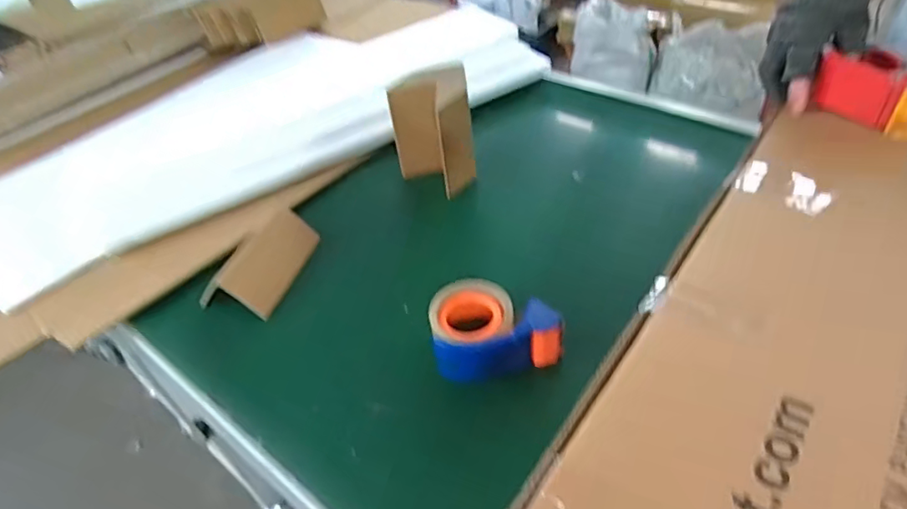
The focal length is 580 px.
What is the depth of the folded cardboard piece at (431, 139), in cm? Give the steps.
Endpoints: (429, 68), (449, 199)
Actual size ≈ 19.0 cm
Apparent size = √((449 - 429)² + (199 - 68)²) = 133 px
Distance = focal length · actual size / apparent size = 580 · 19.0 / 133 = 82.9 cm
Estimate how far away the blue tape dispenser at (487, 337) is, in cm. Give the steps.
Endpoints: (430, 328), (563, 328)
Actual size ≈ 15.0 cm
Apparent size = 563 - 430 = 133 px
Distance = focal length · actual size / apparent size = 580 · 15.0 / 133 = 65.4 cm
